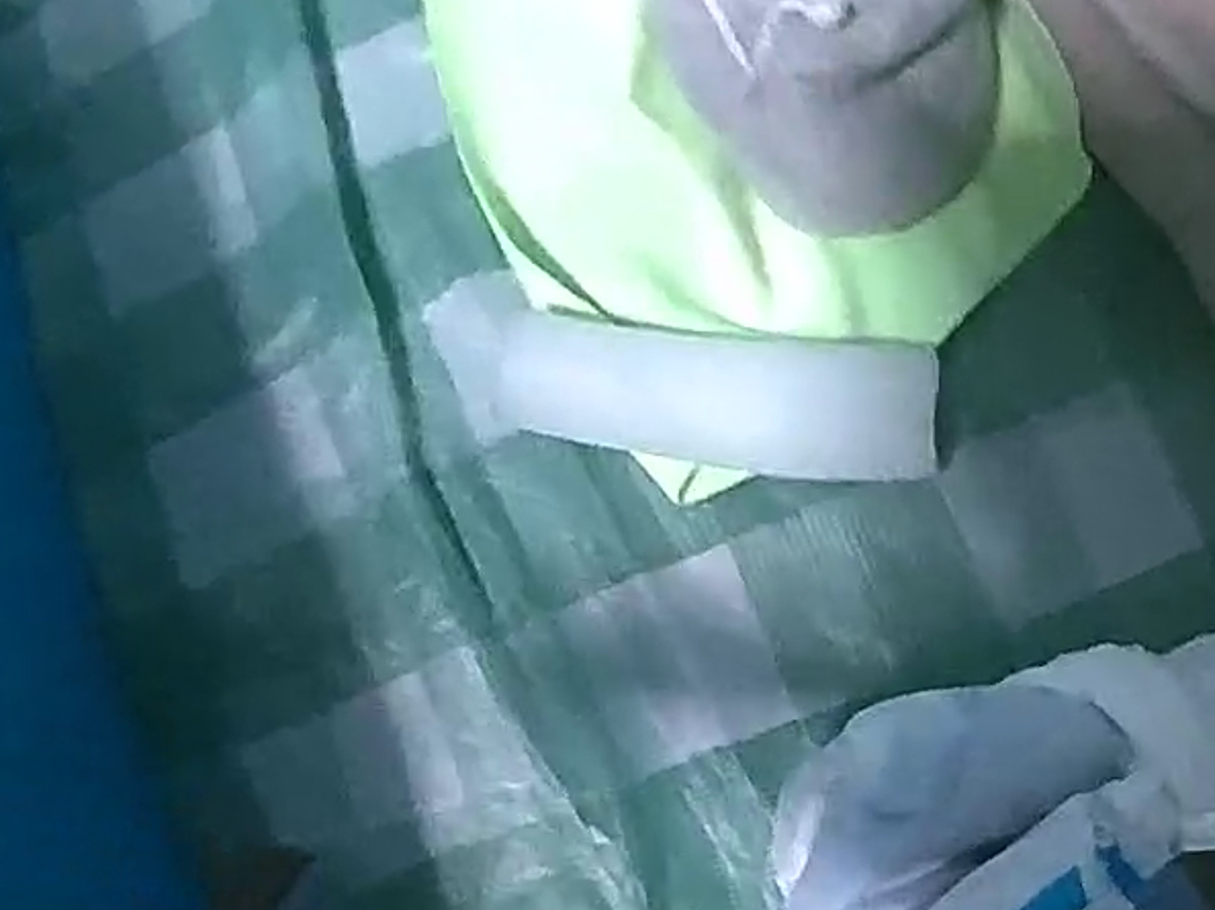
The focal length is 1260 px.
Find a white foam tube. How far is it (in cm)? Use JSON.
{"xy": [706, 399], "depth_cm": 19.1}
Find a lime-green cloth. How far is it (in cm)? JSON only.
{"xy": [624, 52], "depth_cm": 20.8}
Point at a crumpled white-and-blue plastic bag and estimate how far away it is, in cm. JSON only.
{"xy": [1054, 849], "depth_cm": 14.4}
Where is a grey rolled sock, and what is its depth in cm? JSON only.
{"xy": [829, 52], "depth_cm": 16.8}
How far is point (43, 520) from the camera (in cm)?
19.9
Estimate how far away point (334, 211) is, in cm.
21.7
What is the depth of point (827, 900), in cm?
15.6
